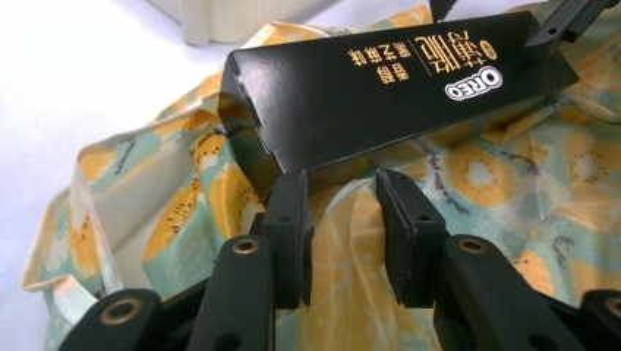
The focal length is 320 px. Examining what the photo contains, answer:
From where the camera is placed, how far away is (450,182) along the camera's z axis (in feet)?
0.565

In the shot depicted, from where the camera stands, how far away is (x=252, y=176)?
109 mm

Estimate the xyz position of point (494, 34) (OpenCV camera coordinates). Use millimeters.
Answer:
(98, -76, 169)

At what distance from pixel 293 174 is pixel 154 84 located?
0.132 metres

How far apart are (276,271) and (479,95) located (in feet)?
0.429

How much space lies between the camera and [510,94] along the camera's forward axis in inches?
6.10

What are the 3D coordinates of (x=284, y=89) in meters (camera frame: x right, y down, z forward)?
(-0.008, -0.027, 0.100)

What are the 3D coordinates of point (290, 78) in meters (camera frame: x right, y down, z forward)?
(-0.007, -0.032, 0.104)

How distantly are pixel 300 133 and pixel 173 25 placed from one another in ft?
0.525

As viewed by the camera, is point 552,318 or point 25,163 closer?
point 552,318

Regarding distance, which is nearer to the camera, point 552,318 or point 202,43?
point 552,318

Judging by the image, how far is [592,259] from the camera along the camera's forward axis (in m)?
0.140

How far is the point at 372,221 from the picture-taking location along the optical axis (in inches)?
3.39

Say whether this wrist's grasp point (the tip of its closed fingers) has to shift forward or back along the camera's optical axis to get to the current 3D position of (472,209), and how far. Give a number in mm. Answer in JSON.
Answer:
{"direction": "forward", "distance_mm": 53}

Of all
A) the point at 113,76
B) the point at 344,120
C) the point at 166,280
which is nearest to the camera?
the point at 166,280

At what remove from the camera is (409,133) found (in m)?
0.122

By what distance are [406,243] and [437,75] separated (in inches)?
3.92

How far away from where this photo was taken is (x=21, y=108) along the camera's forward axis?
152mm

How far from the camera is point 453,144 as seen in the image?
172mm

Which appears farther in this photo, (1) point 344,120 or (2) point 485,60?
(2) point 485,60

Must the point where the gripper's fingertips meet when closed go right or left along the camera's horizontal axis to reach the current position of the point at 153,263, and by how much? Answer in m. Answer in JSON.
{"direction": "left", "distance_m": 0.059}

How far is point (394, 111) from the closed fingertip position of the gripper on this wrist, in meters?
0.044

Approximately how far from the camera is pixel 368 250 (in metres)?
0.084

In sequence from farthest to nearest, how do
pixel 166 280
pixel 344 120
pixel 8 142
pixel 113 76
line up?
pixel 113 76, pixel 8 142, pixel 344 120, pixel 166 280

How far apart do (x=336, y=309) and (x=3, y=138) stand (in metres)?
0.166

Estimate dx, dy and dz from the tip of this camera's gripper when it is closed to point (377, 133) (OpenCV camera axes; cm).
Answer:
(1.5, -2.3, 0.2)

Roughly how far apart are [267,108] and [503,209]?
0.144 meters
